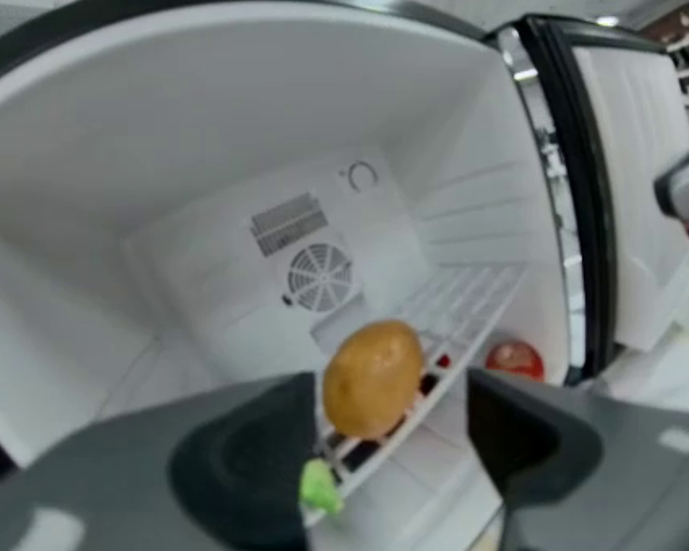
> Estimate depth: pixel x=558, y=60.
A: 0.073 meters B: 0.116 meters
B
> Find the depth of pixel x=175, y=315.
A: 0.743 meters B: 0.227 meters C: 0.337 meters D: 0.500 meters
B
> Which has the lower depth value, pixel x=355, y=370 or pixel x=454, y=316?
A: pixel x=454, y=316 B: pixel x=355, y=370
B
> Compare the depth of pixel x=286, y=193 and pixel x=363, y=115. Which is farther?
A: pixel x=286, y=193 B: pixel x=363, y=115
A
